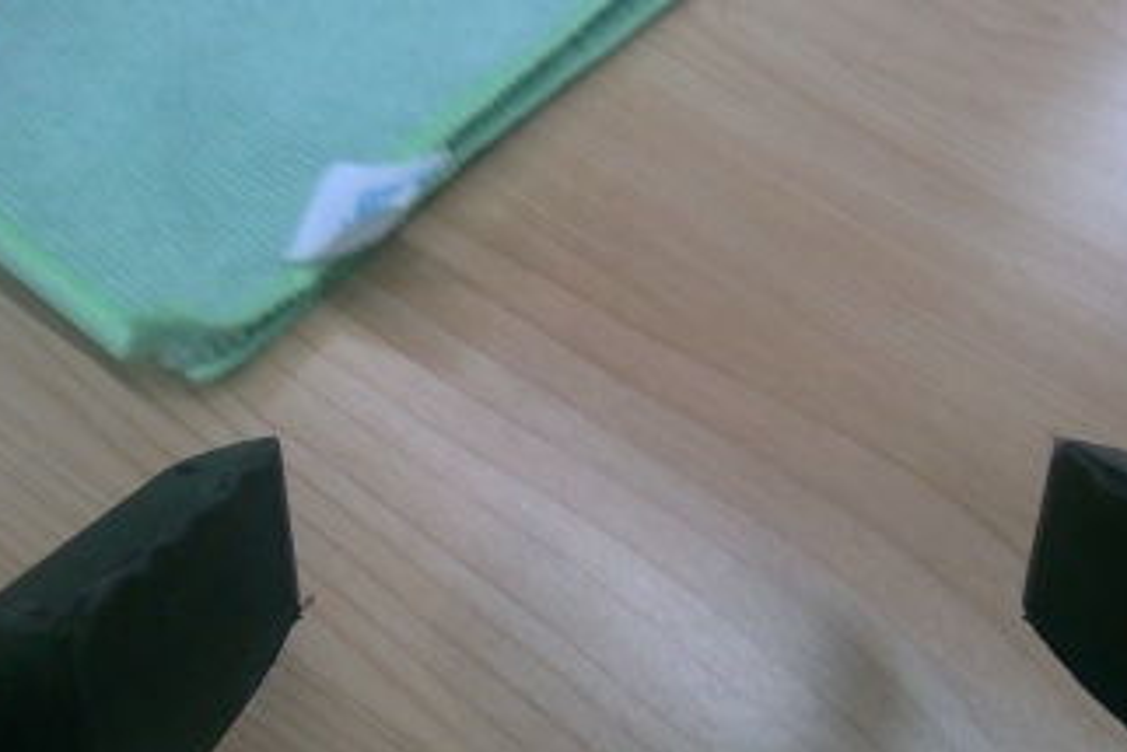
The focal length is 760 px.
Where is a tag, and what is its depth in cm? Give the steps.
Location: (362, 201)
Endpoints: (329, 167), (390, 229)
Size in pixels = √((390 - 329)² + (229 - 167)²) = 87 px
Physical size ≈ 1.6 cm
Distance = focal length · physical size / size in pixels = 760 · 1.6 / 87 = 14.0 cm
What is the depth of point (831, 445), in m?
0.140
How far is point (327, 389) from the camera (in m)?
0.142
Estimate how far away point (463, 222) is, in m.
0.162
